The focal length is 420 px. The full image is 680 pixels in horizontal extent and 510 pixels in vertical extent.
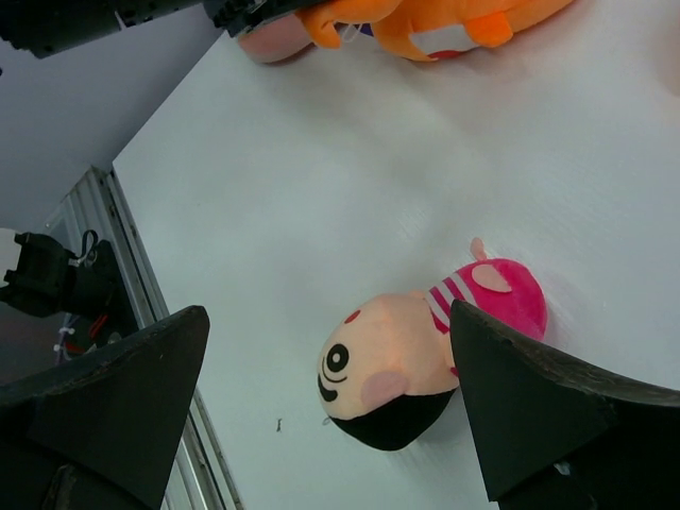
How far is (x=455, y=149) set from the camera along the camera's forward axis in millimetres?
399

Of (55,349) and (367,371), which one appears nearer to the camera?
(367,371)

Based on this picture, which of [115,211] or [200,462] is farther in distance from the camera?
[115,211]

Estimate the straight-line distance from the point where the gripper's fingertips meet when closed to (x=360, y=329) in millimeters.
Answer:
141

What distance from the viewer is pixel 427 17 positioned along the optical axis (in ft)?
1.227

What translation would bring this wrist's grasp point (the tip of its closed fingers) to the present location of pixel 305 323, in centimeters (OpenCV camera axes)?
(-3.1, 4.6, 27.1)

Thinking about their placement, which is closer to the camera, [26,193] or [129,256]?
[129,256]

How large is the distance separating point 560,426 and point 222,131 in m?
0.596

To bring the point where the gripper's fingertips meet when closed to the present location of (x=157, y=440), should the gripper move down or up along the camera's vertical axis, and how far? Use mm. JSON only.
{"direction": "down", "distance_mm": 28}

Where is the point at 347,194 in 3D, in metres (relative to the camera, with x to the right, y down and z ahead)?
(0.006, -0.067, 0.444)

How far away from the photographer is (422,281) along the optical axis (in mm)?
373

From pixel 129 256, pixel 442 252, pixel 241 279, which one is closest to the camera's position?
pixel 442 252

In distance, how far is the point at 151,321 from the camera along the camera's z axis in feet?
1.761

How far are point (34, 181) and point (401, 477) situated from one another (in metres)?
0.760

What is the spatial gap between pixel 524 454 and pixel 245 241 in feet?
1.446

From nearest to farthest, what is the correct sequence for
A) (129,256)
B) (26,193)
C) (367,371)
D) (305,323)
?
(367,371) < (305,323) < (129,256) < (26,193)

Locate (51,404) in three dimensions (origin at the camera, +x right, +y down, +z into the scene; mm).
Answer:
(-49, 24, 69)

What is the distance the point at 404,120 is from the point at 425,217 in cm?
11.7

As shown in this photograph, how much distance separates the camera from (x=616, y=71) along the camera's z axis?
0.346m

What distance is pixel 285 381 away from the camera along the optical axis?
410mm

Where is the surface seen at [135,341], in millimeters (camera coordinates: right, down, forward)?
(-52, 21, 104)

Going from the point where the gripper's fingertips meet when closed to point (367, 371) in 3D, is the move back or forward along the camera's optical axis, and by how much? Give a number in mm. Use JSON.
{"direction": "forward", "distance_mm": 116}

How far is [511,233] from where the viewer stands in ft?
1.139

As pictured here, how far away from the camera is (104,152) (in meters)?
0.741

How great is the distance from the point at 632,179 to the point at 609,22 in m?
0.154

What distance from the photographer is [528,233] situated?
0.340 m

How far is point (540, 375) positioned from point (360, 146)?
403 mm
